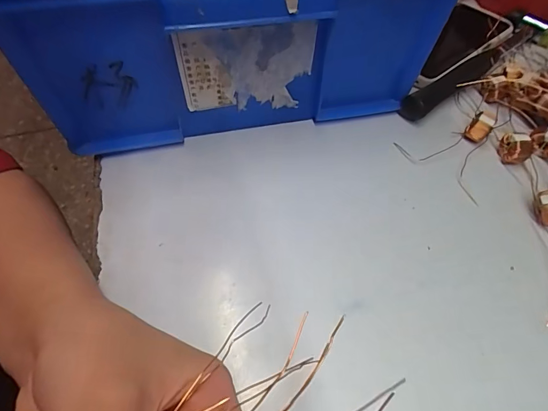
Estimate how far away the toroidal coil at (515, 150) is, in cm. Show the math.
Opposite edges: (496, 148), (534, 148)
Physical size: about 3.1 cm
Apparent size = 534 - 496 = 38 px
Focal length: about 360 px
Depth = focal length * physical size / apparent size = 360 * 3.1 / 38 = 29.4 cm
